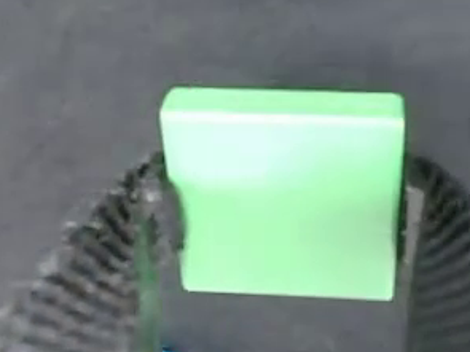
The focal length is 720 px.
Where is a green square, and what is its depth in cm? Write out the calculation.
Position in the image: (284, 195)
Edge pixels: (176, 190), (401, 197)
Span in pixels = √((401 − 176)² + (197 − 190)²) = 225 px
Real span ≈ 3.8 cm
Distance = focal length × real span / span in pixels = 720 × 3.8 / 225 = 12.2 cm
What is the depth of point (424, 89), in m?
0.137
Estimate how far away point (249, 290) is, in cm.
13.1
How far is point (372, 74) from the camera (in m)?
0.136
